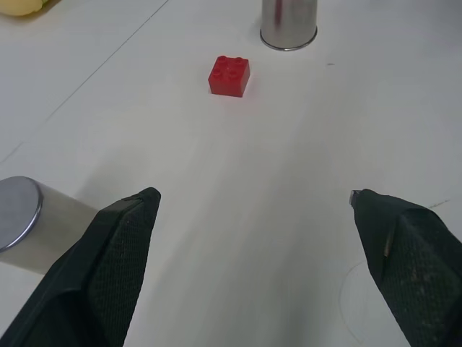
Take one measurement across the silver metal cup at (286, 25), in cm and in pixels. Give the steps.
True size ≈ 5.5 cm
Edge pixels: (261, 25), (316, 25)
Apparent size = 316 − 261 = 55 px
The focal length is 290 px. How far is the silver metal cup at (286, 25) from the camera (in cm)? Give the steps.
Distance from the camera = focal length × true size ÷ apparent size = 290 × 5.5 ÷ 55 = 29.0 cm
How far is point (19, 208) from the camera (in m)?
0.141
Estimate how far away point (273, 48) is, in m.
0.292
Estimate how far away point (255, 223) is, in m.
0.210
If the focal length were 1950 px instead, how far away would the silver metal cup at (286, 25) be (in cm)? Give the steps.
Distance from the camera = focal length × true size ÷ apparent size = 1950 × 5.5 ÷ 55 = 195.0 cm
